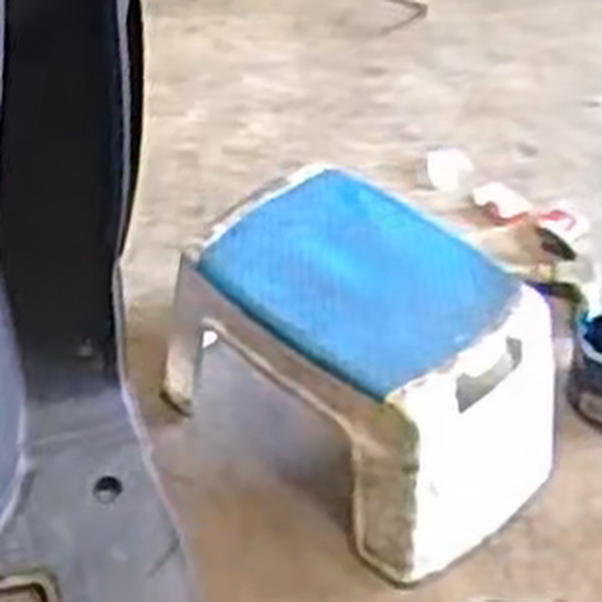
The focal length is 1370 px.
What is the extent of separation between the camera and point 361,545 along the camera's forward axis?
1.289m

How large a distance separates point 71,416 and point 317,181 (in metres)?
0.404

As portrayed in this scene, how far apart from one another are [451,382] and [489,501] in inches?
6.64

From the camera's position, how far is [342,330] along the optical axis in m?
1.216

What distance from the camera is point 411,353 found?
120.0cm

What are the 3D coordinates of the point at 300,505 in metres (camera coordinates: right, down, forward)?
(-0.002, 0.196, 1.345)

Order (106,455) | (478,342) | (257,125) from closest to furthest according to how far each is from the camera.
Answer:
(106,455) → (478,342) → (257,125)

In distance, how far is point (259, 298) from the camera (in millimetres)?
1242

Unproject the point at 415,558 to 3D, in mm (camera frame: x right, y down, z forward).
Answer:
(102, 232, 1269)

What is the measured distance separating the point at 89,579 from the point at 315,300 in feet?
1.280

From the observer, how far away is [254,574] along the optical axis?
51.67 inches

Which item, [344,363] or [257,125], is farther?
[257,125]

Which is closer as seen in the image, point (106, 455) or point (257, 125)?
point (106, 455)

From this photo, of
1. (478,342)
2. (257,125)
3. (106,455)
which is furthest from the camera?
(257,125)

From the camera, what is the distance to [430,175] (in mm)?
1671

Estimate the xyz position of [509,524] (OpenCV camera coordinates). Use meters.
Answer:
(0.196, 0.211, 1.338)

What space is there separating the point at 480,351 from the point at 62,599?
1.449ft

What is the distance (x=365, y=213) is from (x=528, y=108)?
508 millimetres

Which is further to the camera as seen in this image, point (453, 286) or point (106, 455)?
point (453, 286)

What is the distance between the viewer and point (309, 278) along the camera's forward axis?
49.44 inches

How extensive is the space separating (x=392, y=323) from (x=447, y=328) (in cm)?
4.9

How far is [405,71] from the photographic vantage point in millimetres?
1805

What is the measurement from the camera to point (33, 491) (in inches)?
39.33
